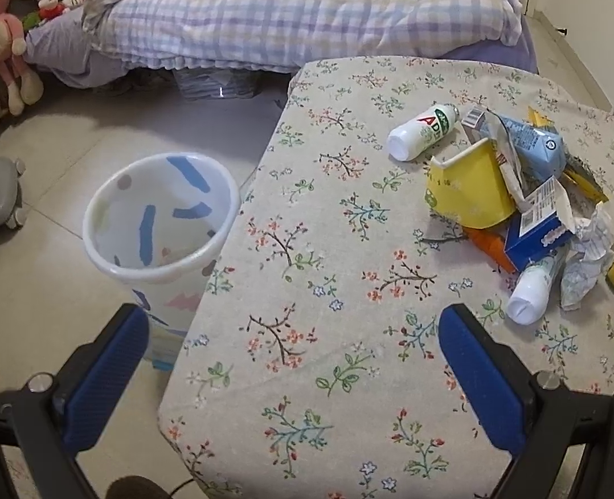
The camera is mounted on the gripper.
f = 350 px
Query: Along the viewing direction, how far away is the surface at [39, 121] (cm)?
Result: Roughly 110.6 cm from the viewpoint.
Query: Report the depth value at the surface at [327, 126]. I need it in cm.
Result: It's 41.3 cm away.
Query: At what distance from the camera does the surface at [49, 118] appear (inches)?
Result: About 43.8 in.
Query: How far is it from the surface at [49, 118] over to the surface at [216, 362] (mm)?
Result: I'd say 1479 mm.
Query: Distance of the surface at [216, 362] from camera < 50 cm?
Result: Yep
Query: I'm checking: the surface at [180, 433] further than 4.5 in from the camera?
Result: Yep
